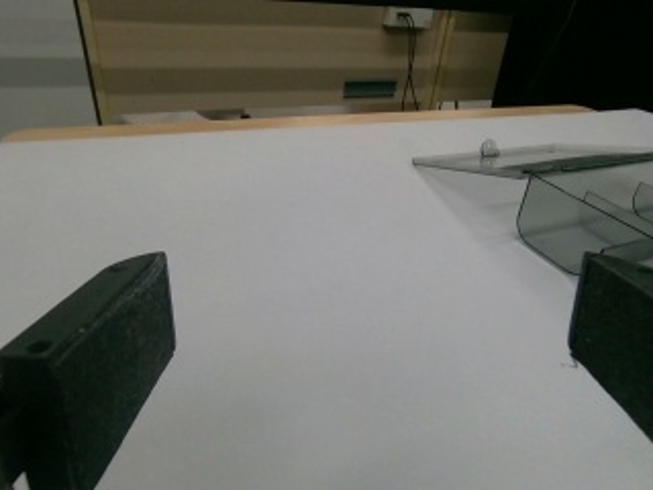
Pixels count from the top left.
(1) How far is the surface at x=86, y=88 from me, looking through this camera?
1: 118 cm 2: 237 cm
Solution: 1
(2) How far is the box located at x=625, y=192 from me, looking through this camera?
1: 33 cm 2: 56 cm
Solution: 1
(3) How far is the surface at x=605, y=227 from me, looking through this camera?
1: 24 cm 2: 12 cm 3: 47 cm
Solution: 1
(4) How far is the surface at x=490, y=339 from me, looking through this camera?
1: 45 cm 2: 21 cm
Solution: 2
(5) How far is the surface at x=176, y=203 from me, looking through this camera?
1: 16 cm 2: 99 cm 3: 54 cm 4: 30 cm
Solution: 4
(6) How far is the surface at x=35, y=250 from me, looking through this camera?
1: 24 cm 2: 11 cm 3: 16 cm
Solution: 1
(7) Find the distance between the surface at x=621, y=423 and the camera.
1: 7 cm 2: 18 cm 3: 11 cm 4: 4 cm
Solution: 2
